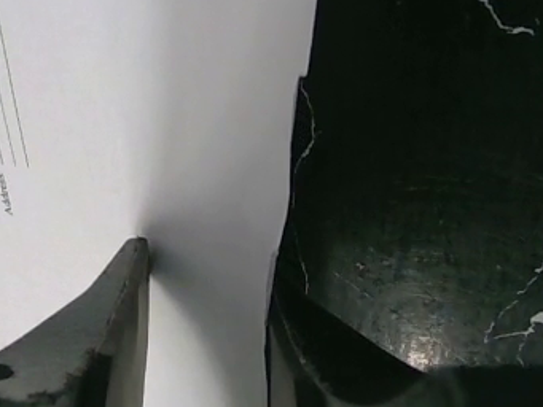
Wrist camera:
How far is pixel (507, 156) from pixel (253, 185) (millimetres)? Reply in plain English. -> A string stretched from pixel (507, 156) to pixel (253, 185) would measure 56 mm.
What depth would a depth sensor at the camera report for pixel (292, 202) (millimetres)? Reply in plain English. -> From the viewpoint of this photo, pixel (292, 202) is 152 mm away.
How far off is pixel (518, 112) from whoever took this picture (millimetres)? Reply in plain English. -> Pixel (518, 112) appears at a camera distance of 129 mm.
